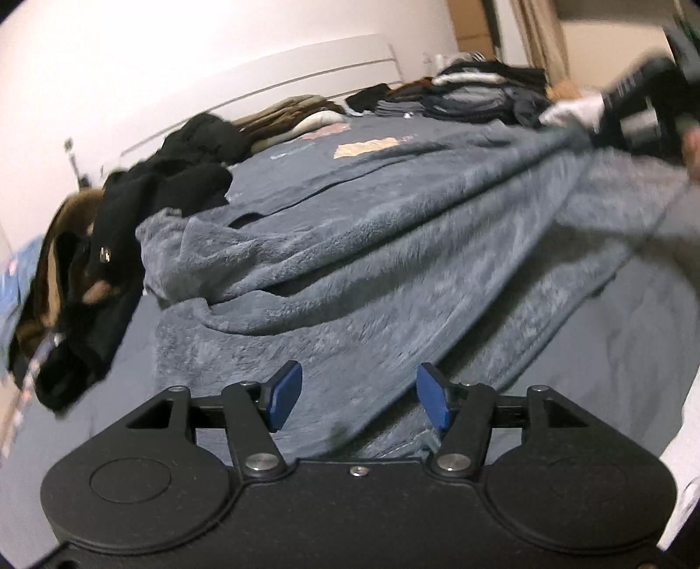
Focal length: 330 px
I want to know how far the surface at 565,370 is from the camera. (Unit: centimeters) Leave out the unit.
18.1

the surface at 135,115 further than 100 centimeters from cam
Yes.

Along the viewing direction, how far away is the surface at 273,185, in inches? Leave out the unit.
30.4

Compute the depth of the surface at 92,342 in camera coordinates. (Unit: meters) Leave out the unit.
0.336

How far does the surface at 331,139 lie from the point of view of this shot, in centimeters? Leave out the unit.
113.7

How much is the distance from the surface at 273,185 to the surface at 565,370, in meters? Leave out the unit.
0.755

